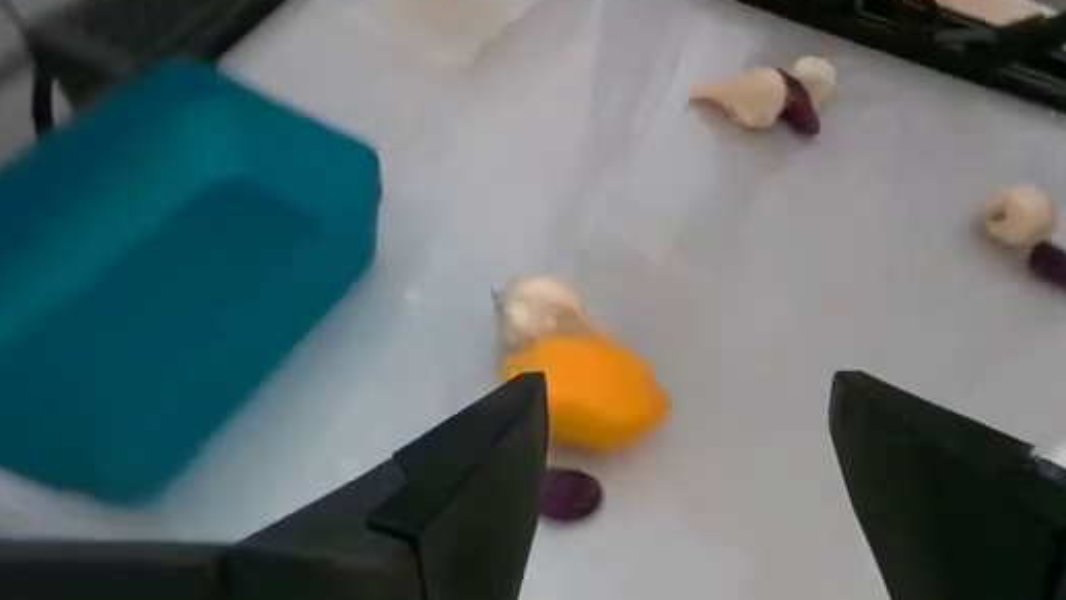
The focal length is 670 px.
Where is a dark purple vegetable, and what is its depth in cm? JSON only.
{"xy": [1050, 260], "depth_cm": 42.9}
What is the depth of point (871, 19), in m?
0.556
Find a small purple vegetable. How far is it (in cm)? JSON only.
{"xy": [798, 114], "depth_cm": 47.3}
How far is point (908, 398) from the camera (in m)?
0.092
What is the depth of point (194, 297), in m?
0.328
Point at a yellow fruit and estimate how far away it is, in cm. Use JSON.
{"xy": [607, 394], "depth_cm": 29.3}
